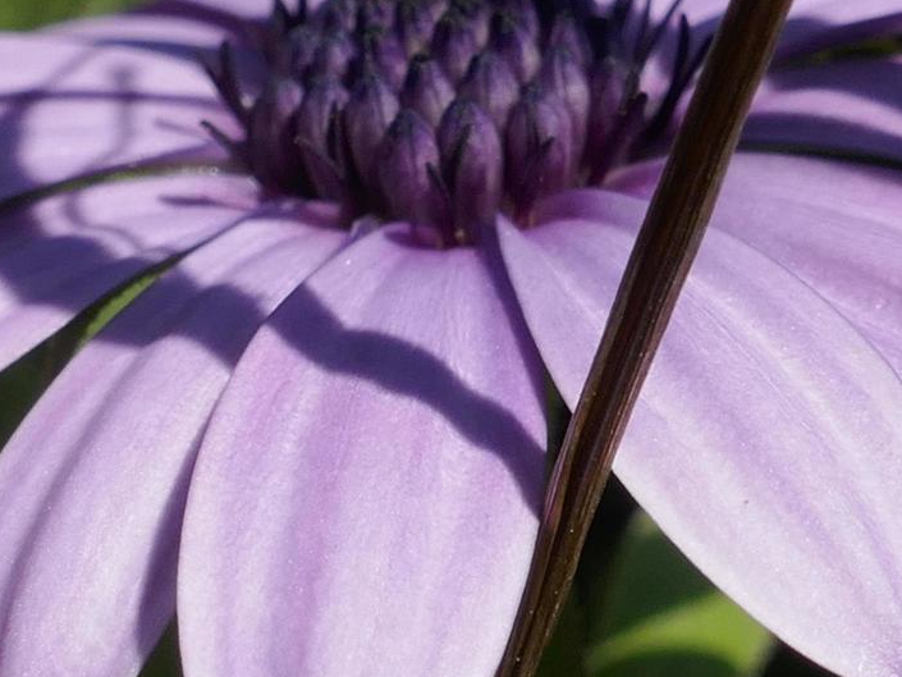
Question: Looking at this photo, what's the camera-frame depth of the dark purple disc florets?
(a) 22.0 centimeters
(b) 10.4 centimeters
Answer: b

